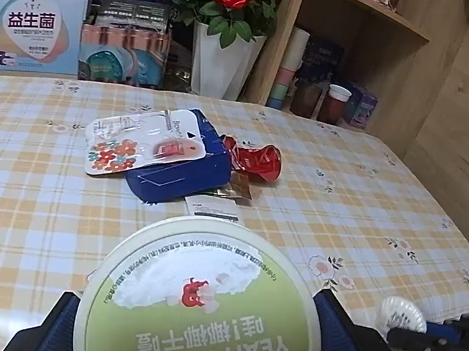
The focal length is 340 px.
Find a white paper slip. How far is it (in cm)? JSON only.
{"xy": [202, 205], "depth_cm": 43.0}
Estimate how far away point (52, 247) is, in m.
0.34
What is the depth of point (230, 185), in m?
0.46
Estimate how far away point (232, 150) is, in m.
0.49
